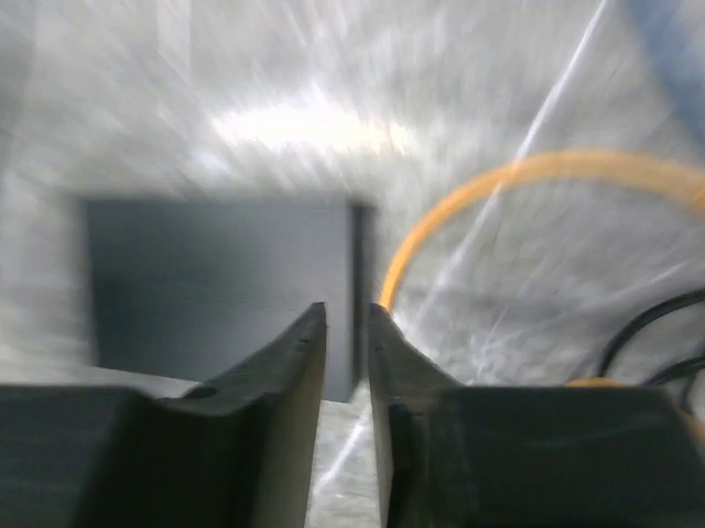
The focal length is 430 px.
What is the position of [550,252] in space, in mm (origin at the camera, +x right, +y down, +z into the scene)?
(87, -4, 199)

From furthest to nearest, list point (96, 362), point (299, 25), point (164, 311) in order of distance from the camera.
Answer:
1. point (96, 362)
2. point (164, 311)
3. point (299, 25)

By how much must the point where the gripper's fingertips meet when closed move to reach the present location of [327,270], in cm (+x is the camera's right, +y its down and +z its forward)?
(-1.0, -1.4, 5.6)

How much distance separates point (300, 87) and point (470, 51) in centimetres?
8.3

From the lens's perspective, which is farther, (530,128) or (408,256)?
(408,256)

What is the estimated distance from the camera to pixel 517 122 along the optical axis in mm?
194

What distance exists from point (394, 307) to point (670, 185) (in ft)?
0.438

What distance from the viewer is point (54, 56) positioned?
251mm

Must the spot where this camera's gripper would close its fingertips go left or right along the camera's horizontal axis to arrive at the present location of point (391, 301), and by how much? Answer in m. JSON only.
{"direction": "right", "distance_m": 0.021}

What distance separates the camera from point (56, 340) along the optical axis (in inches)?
11.36

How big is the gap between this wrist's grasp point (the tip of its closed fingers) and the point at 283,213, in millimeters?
76

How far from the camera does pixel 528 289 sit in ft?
0.672

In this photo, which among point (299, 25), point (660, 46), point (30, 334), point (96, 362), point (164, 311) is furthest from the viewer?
point (30, 334)

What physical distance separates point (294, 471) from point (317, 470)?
0.193 metres

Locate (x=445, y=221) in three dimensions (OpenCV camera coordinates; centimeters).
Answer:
(4.1, -1.9, 20.9)

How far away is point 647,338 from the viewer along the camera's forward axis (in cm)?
19.5

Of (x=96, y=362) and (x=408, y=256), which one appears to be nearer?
(x=408, y=256)

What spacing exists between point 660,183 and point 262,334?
0.638 feet

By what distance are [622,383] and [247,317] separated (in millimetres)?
184

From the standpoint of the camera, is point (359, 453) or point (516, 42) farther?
point (359, 453)

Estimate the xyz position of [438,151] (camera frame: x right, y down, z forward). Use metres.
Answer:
(0.037, -0.052, 0.205)

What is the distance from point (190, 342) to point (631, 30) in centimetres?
25.2

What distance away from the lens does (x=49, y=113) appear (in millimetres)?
259

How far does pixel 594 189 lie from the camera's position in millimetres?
190

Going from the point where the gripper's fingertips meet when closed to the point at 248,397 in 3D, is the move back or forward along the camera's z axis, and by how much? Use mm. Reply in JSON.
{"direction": "back", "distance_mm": 78}

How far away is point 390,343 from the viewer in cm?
10.5

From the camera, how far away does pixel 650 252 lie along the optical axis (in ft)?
0.619
